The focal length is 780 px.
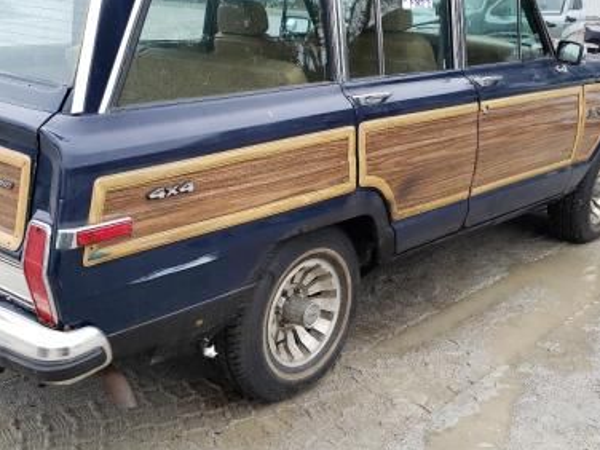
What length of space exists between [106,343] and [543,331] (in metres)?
2.70

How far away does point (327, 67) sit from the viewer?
11.2ft

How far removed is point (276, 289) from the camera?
10.7 ft

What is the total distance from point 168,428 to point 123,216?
1164mm

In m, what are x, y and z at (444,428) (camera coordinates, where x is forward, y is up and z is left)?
(3.39, -0.88, -0.62)

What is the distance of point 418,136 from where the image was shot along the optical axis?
3.73 m

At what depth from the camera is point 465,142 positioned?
160 inches

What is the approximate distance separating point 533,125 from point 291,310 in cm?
202

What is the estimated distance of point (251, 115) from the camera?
117 inches

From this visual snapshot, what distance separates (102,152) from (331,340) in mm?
1669

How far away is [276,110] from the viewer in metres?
3.07

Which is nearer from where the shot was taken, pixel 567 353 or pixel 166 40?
pixel 166 40

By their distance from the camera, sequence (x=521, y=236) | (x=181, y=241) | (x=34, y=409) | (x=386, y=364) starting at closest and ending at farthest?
(x=181, y=241) → (x=34, y=409) → (x=386, y=364) → (x=521, y=236)

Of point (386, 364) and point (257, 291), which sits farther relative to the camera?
point (386, 364)

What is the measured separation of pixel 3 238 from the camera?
2.53m

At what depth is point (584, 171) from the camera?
17.5ft

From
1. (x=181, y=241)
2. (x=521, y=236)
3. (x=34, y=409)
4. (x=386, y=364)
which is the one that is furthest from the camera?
(x=521, y=236)

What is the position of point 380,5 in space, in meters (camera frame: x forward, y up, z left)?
(3.68, 1.02, -0.37)

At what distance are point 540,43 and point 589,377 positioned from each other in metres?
2.07

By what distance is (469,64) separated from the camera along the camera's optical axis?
4256 millimetres

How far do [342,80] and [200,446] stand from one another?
5.48 ft

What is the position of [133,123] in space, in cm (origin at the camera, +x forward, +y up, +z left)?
(259, 34, 56)
